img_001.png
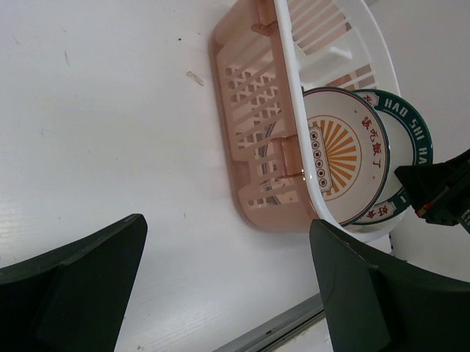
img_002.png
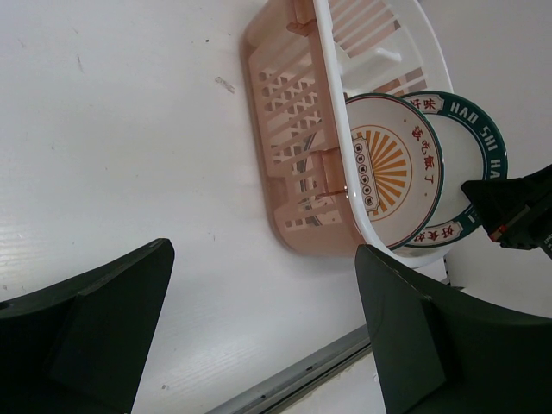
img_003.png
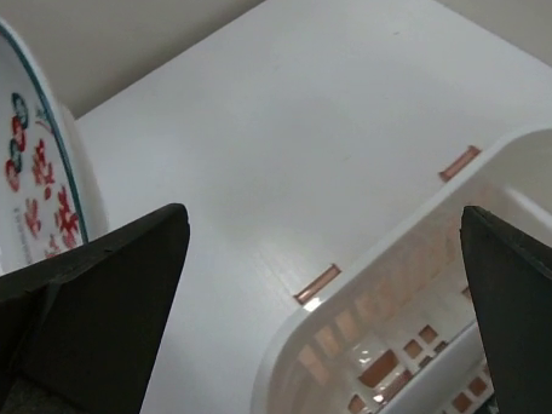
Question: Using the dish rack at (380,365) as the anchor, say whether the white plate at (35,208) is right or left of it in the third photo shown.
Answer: left

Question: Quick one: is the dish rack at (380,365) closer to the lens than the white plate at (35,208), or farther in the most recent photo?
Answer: farther

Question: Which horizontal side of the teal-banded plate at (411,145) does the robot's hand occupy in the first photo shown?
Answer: left

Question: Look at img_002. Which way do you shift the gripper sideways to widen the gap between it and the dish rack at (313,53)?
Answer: left

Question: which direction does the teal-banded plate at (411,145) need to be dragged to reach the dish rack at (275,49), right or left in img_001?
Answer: left

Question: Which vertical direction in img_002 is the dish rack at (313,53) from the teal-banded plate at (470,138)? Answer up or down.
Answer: up

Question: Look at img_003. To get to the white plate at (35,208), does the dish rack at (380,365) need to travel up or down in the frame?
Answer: up

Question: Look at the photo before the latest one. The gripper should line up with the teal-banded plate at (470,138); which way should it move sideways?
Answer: right

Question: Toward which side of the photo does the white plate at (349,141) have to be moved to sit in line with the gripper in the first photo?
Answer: left

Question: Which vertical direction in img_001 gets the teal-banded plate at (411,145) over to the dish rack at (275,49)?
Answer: up

